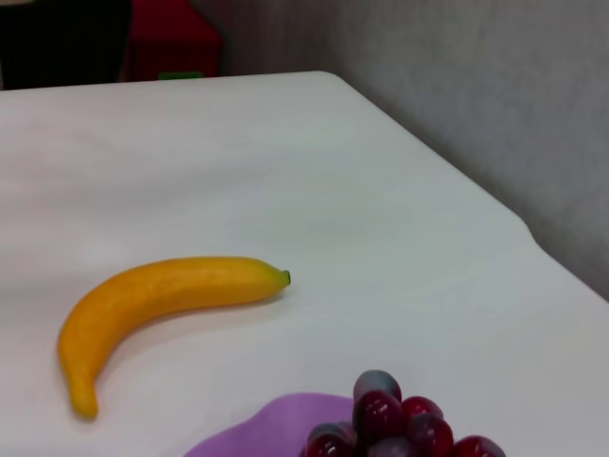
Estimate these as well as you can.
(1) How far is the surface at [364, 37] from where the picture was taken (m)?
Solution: 0.946
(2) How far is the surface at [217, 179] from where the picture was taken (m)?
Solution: 0.614
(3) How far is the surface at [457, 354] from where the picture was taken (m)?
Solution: 0.491
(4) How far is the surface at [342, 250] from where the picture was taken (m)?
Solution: 0.567
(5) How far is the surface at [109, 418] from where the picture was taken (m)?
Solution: 0.374
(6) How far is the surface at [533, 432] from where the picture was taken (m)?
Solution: 0.445
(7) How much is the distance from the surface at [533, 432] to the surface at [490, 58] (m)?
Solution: 0.481
